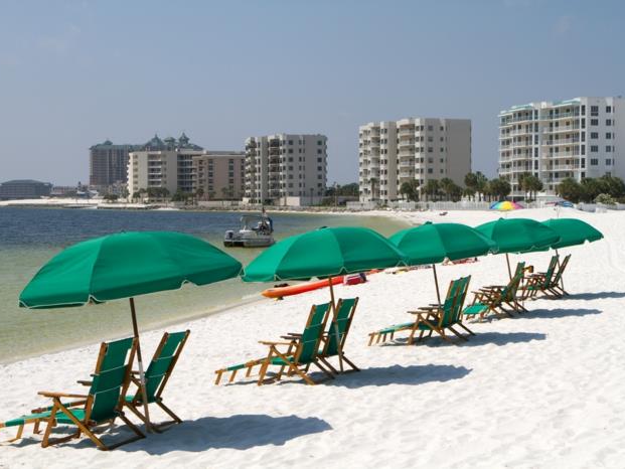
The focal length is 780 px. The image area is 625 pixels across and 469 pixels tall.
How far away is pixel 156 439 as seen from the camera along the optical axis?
795 cm

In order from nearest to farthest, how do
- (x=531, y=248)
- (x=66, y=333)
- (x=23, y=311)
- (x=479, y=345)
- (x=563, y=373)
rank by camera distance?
1. (x=563, y=373)
2. (x=479, y=345)
3. (x=531, y=248)
4. (x=66, y=333)
5. (x=23, y=311)

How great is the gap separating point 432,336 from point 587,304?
470 centimetres

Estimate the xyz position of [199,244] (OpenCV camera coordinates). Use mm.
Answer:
(-1168, 99, 8051)

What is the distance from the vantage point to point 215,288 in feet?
92.5

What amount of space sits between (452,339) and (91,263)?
7309mm

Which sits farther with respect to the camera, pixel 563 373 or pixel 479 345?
pixel 479 345

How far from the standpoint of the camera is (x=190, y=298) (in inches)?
996

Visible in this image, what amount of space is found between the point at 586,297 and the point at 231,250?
43.4 meters

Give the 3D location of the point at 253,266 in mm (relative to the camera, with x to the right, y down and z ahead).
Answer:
(-747, 399, 9766)

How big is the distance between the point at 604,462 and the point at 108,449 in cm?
455

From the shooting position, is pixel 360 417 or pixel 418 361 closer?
pixel 360 417

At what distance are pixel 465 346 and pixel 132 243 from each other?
6.46 meters

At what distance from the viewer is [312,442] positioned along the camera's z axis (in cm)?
744

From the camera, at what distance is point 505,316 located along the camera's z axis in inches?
595

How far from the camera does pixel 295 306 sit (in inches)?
817

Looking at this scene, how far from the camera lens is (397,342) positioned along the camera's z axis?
13.0 meters

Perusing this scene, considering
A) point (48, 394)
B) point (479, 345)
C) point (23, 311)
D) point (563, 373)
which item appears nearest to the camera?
point (48, 394)

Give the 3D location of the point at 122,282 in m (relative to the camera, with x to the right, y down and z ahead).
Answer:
(-1.76, 0.44, 7.19)

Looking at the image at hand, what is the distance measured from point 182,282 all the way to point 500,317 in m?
9.15

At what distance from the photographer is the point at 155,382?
8157mm

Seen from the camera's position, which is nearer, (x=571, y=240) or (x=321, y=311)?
(x=321, y=311)

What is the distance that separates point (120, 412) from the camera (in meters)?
7.88
